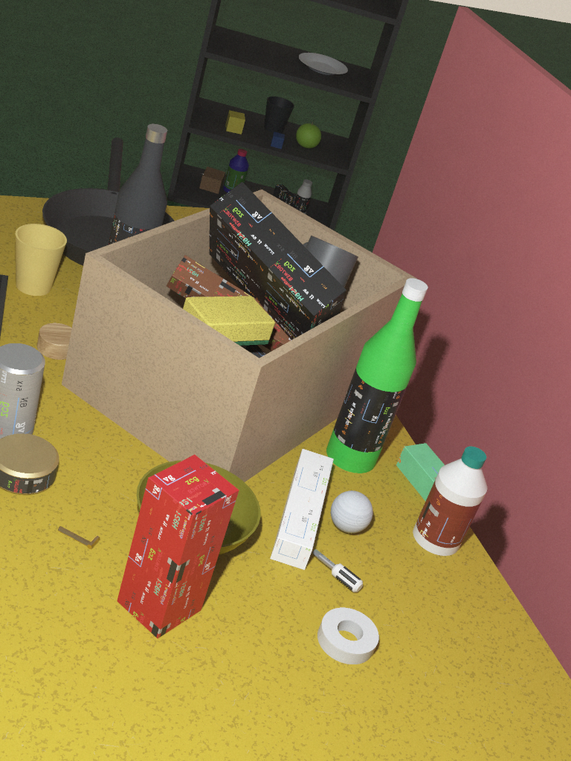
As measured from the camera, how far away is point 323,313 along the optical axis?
4.823 ft

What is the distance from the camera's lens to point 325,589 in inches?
55.06

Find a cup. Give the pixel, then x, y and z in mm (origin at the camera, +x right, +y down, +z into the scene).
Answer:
(37, 257), at (-381, -189, 1707)

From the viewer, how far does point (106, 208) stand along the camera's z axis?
2016 mm

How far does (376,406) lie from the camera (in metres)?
1.538

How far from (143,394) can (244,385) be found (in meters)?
0.180

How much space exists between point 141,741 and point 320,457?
520 millimetres

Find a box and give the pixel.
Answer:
(176, 544)

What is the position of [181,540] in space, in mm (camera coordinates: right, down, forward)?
(-110, 170, 1181)

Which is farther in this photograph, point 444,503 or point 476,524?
point 476,524

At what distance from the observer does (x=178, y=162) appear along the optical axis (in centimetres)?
353.4

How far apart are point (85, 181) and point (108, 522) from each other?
7.740 feet

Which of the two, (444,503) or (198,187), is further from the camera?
(198,187)

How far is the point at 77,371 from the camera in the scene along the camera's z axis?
156.4 centimetres

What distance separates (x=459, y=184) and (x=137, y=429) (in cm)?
88.9

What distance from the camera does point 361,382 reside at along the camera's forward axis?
1533 millimetres

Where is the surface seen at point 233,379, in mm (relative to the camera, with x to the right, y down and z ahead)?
(-65, -1, 1397)

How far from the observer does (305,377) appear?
1.505 m

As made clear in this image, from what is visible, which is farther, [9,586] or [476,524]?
[476,524]
